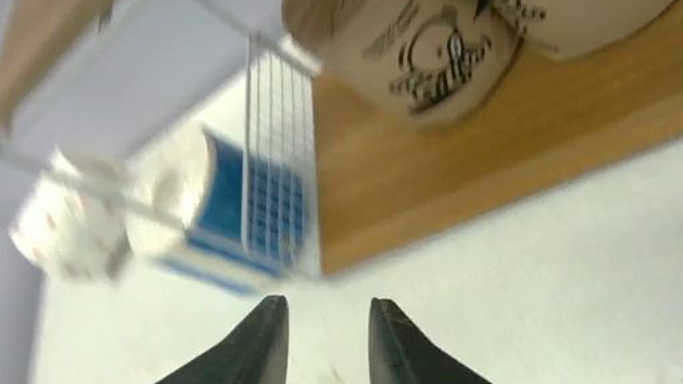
Relative to the gripper, how far over to the left or right is the brown kraft roll at (383, 16)? A rough figure will do. Tell me briefly. Around 0.03 metres right.
The brown kraft roll at (383, 16) — how far ahead of the fingertips along the approach axis? A rough figure will do. Tell me briefly. About 0.20 metres along the axis.
